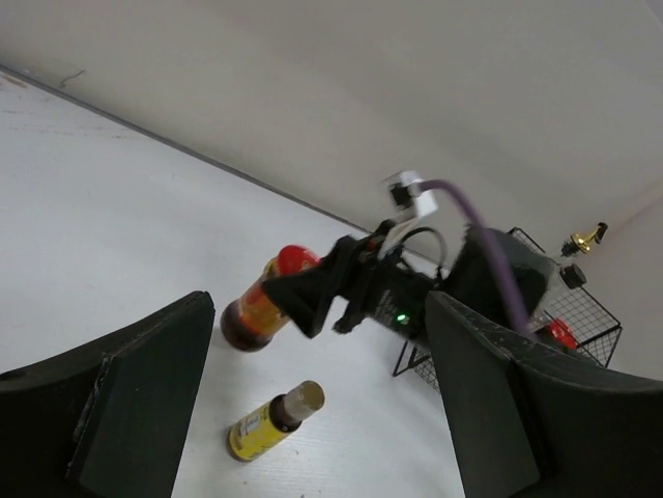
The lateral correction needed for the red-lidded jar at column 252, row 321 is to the left.
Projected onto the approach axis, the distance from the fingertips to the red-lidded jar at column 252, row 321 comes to 0.140 metres.
